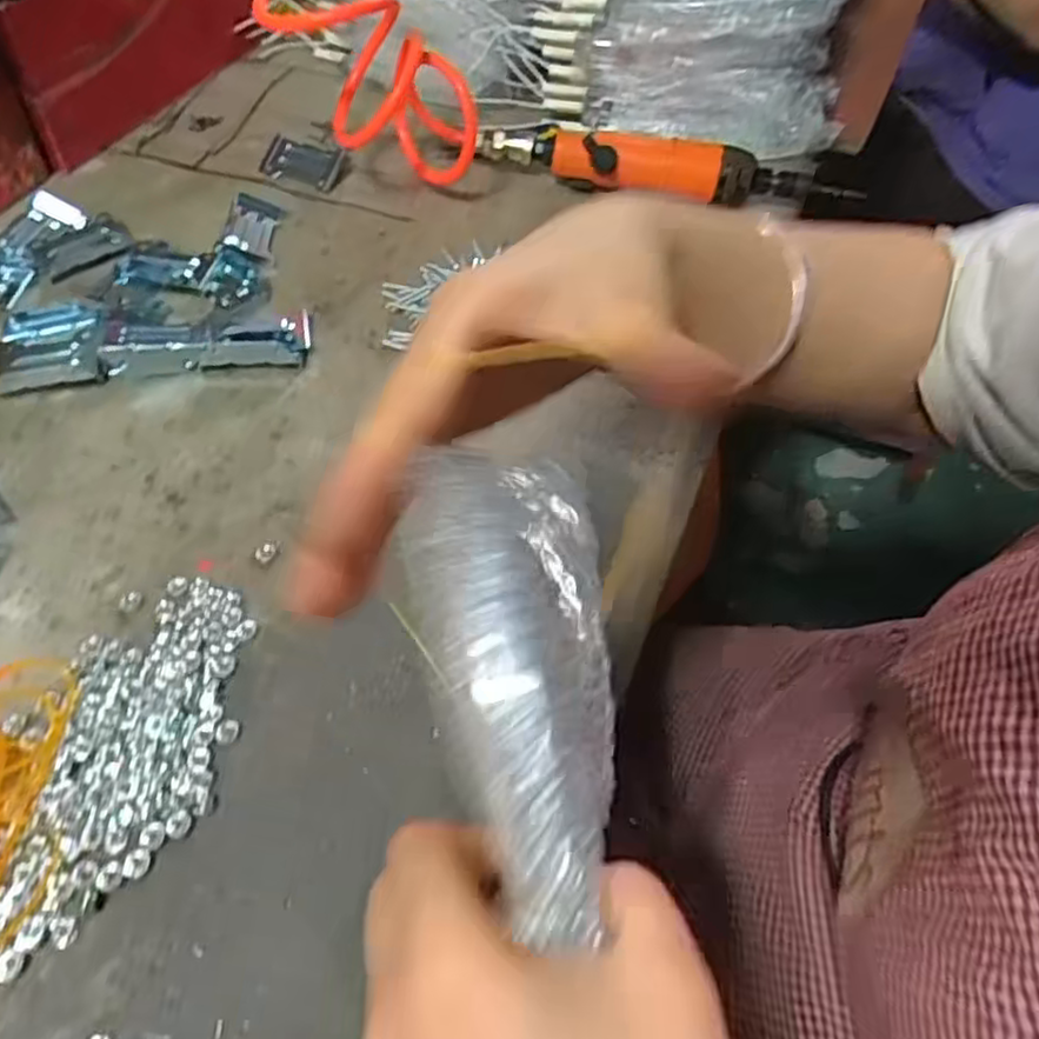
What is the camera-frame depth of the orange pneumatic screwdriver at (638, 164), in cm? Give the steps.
Edges: (476, 150), (814, 182)
Real span across the line of sight ≈ 24.1 cm
Span in pixels = √((814 - 476)² + (182 - 150)²) = 340 px
Focal length ≈ 810 px
Depth = focal length · real span / span in pixels = 810 · 24.1 / 340 = 57.4 cm
